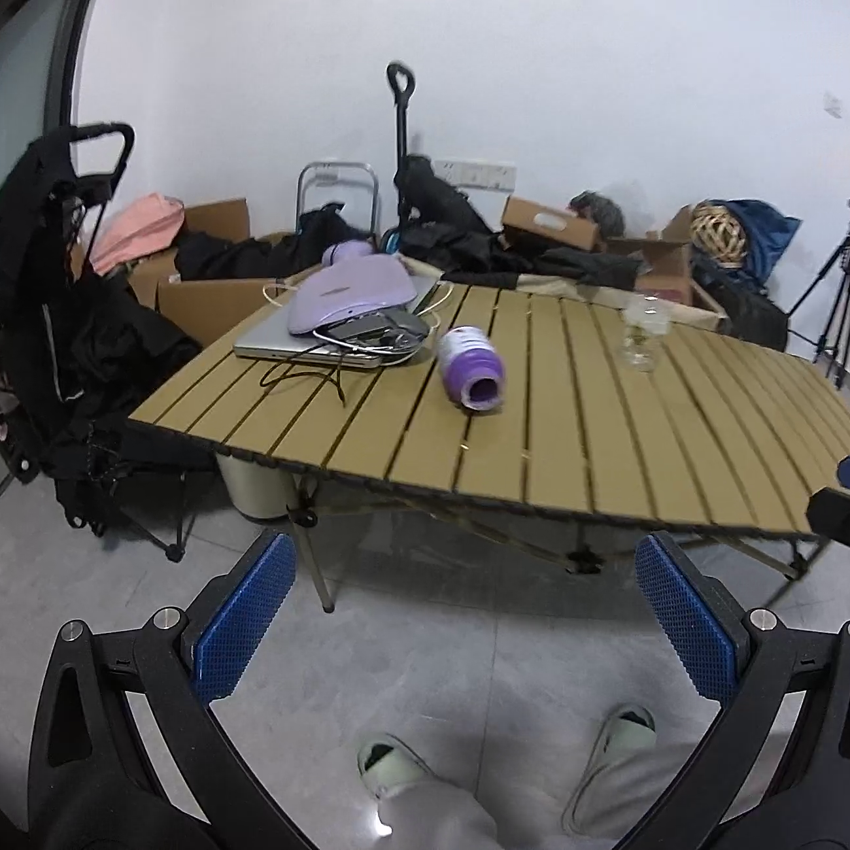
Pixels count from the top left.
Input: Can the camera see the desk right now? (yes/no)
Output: yes
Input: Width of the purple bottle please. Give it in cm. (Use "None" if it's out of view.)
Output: 6.4 centimeters
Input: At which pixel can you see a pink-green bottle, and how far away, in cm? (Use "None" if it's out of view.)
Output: None
